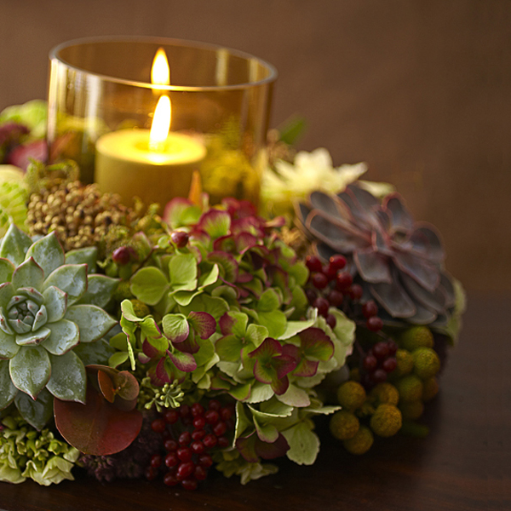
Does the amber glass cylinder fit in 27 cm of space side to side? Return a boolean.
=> True
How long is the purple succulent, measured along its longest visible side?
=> Around 9.9 cm
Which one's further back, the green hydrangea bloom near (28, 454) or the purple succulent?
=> The purple succulent
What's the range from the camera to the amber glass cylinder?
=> Around 54.3 cm
